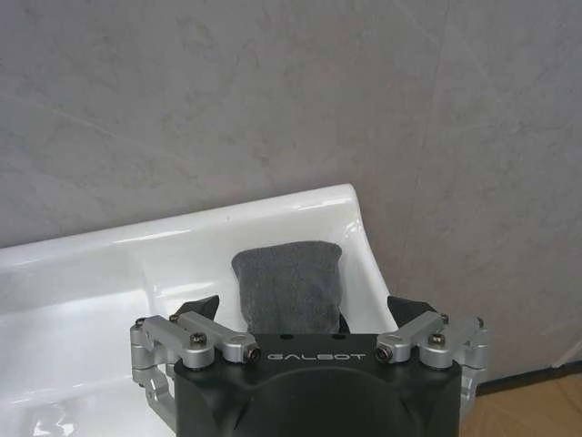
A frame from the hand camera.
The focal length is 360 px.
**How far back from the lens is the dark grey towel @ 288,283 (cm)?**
29.0

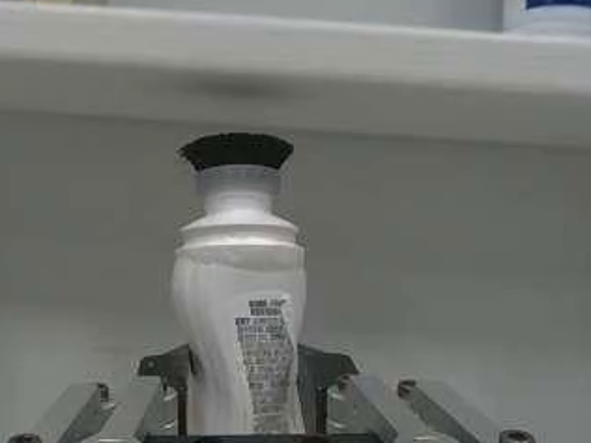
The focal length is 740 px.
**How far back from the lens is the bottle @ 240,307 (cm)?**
20.2

